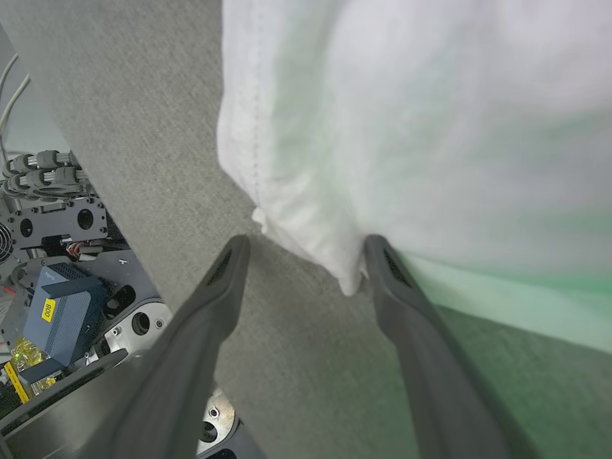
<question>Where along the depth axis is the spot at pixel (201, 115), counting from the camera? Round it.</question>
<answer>0.12 m</answer>
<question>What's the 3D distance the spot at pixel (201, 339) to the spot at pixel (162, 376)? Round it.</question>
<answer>0.01 m</answer>
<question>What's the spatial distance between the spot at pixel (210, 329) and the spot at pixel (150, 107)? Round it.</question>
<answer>0.10 m</answer>
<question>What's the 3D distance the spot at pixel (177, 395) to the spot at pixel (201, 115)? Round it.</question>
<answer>0.10 m</answer>
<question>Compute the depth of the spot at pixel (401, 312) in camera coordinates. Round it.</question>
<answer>0.08 m</answer>
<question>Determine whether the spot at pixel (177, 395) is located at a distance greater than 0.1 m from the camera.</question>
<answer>no</answer>
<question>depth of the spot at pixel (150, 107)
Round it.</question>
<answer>0.13 m</answer>
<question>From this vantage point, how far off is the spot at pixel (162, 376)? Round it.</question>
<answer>0.06 m</answer>
